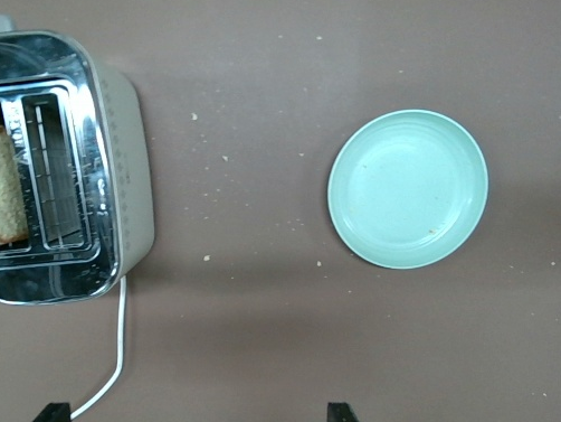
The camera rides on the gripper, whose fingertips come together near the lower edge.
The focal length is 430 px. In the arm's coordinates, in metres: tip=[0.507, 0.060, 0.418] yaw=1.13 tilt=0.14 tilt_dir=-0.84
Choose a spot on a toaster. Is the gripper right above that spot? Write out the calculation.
Toaster: at (66, 109)
Spot straight below the gripper: (238, 224)
Error right in the picture ≈ -0.144 m
Error up in the picture ≈ 0.136 m
Picture right, in the arm's axes = (cos(yaw), sin(yaw)) = (cos(1.13), sin(1.13)) = (0.427, 0.904)
Picture up, in the arm's axes = (-sin(yaw), cos(yaw)) = (-0.904, 0.427)
Move = error right × picture right + error up × picture up = -0.144 × (0.427, 0.904) + 0.136 × (-0.904, 0.427) = (-0.184, -0.072) m
New position = tip + move = (0.507, 0.060) + (-0.184, -0.072) = (0.323, -0.012) m
Length of the move = √((-0.184)² + (-0.072)²) = 0.198 m
Lined up (within 0.02 m)? 0.198 ≥ 0.02, so no
